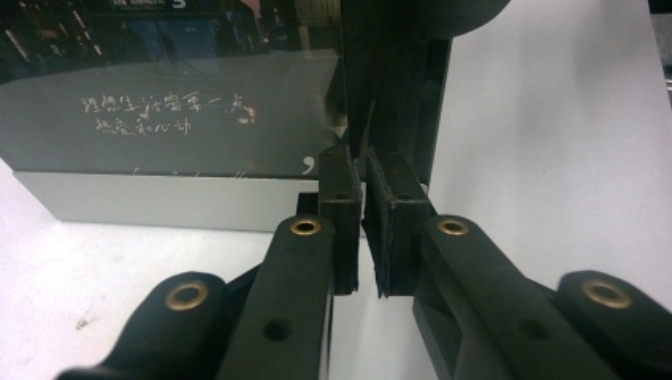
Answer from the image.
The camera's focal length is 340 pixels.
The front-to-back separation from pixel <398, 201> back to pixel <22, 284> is 5.6cm.
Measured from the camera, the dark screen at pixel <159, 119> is 10.3cm away.
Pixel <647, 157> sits 13.8cm from the camera.
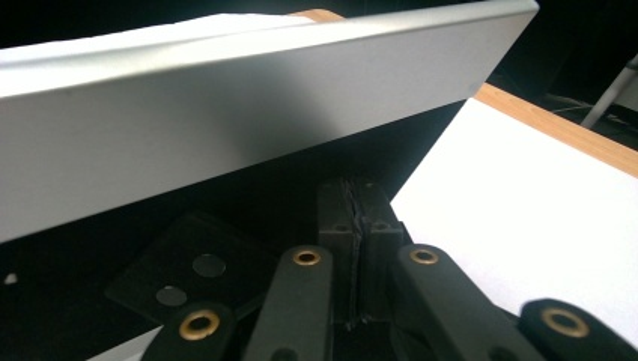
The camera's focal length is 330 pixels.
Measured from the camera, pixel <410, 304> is 6.6cm away.
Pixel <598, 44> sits 125.8cm from the camera.
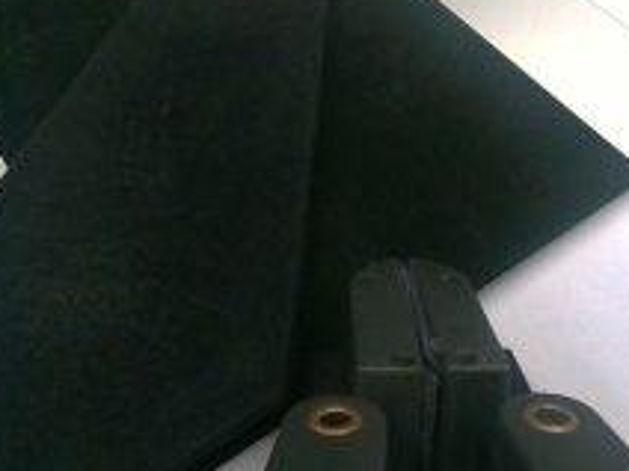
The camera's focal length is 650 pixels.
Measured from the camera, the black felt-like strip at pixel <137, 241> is 10.6cm away.
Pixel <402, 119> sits 12.4cm from the camera.
